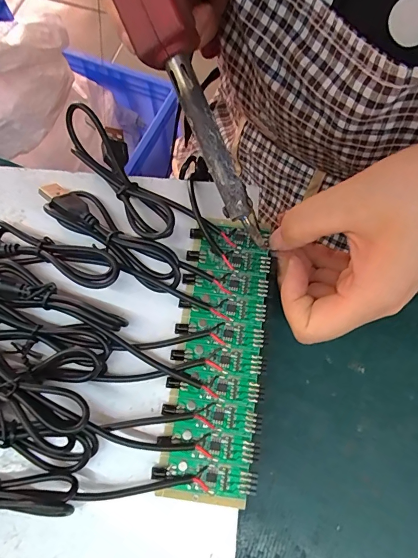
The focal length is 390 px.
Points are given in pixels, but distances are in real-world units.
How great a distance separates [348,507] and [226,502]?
7.4 cm

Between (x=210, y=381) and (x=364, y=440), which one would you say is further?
(x=364, y=440)

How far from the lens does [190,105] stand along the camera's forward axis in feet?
0.623

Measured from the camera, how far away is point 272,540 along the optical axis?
0.669 ft

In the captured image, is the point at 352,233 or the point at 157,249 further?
the point at 157,249

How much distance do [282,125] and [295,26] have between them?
0.179 feet

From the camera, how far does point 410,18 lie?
0.174m

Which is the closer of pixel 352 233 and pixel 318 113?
pixel 352 233

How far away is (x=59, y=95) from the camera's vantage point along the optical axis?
64.9cm

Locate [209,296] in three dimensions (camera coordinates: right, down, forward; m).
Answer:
(0.000, 0.009, 0.209)

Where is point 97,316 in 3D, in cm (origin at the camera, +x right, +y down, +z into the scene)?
(-5.6, 1.9, 19.8)

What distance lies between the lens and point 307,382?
22.8cm

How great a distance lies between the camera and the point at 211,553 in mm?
174

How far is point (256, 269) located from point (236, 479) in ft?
0.340

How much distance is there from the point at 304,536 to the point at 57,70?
0.723 meters

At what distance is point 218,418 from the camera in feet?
0.623

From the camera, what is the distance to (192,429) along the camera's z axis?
189 millimetres

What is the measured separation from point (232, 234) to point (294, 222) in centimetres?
4.1

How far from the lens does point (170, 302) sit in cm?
20.8

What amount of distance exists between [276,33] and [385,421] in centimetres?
22.4

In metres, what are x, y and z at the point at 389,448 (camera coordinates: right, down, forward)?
(0.099, 0.093, 0.216)
